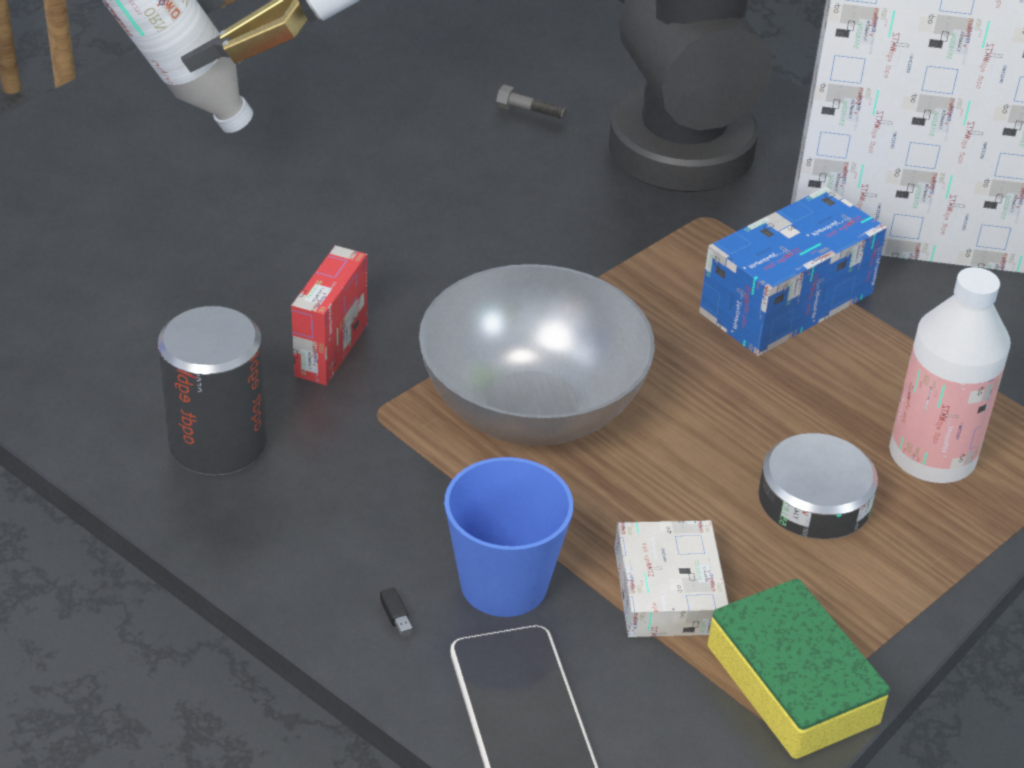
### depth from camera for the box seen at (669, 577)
4.4 feet

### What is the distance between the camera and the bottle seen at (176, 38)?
4.9 feet

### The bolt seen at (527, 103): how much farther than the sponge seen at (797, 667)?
1.7 feet

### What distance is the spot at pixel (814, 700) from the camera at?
4.1 feet

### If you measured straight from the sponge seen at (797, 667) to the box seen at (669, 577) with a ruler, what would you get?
0.4 feet

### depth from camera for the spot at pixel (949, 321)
4.5 feet

